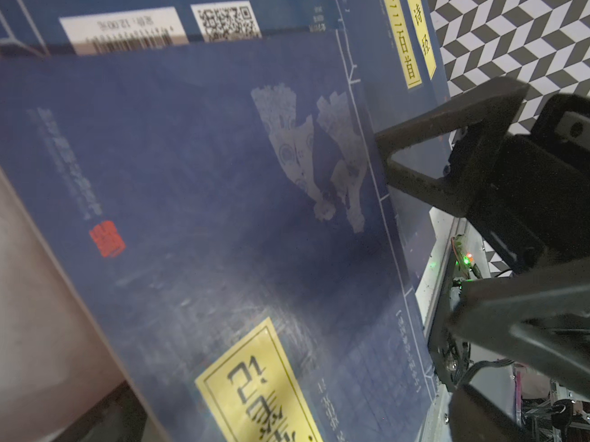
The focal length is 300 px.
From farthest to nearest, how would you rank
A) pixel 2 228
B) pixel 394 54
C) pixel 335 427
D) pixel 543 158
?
pixel 394 54, pixel 543 158, pixel 335 427, pixel 2 228

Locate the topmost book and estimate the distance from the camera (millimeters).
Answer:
(217, 224), 94 millimeters

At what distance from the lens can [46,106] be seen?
0.216ft

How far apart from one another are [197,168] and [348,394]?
0.362 ft

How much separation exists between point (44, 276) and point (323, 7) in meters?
0.16

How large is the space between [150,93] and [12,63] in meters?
0.03

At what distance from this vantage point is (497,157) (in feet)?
0.56

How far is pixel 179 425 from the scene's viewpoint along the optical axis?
0.258 feet

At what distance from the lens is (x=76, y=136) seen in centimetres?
6.9

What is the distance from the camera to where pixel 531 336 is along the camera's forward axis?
9.7 centimetres

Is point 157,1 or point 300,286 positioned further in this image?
point 300,286

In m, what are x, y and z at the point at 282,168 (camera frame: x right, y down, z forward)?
(-0.005, -0.019, 0.119)

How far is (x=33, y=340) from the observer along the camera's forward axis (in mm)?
73

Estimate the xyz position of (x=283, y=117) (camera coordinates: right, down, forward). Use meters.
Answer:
(-0.005, -0.037, 0.122)

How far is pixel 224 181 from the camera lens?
0.323 feet

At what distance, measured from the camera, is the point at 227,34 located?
0.359ft
